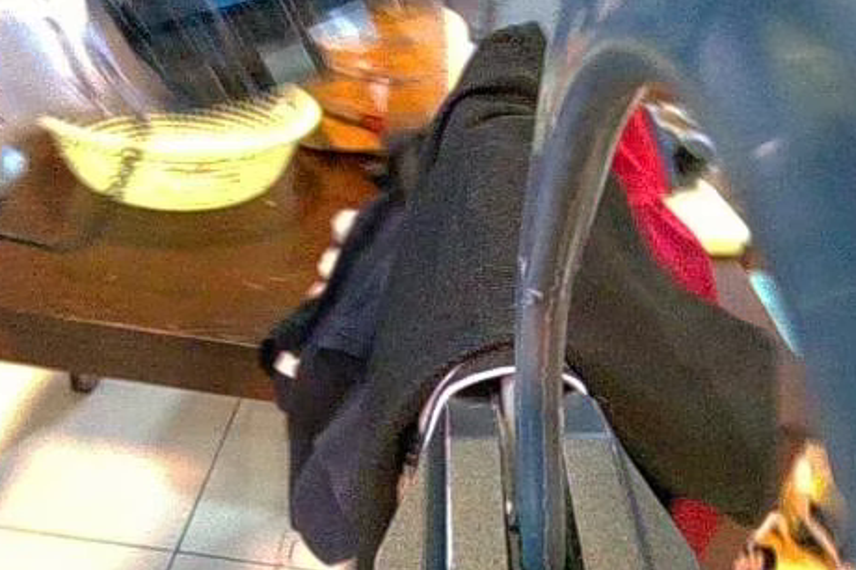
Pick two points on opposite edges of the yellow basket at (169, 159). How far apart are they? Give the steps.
Real span ≈ 23.8 cm
Opposite edges: (72, 173), (301, 142)
Span in the image = √((301 − 72)² + (173 − 142)²) = 231 px
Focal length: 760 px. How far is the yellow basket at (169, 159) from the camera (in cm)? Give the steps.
Depth = focal length × real span / span in the image = 760 × 23.8 / 231 = 78.3 cm
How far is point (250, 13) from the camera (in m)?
0.224
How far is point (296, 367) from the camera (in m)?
0.611
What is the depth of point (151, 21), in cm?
22.5
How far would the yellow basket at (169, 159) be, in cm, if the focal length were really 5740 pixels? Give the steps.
Depth = focal length × real span / span in the image = 5740 × 23.8 / 231 = 591.4 cm
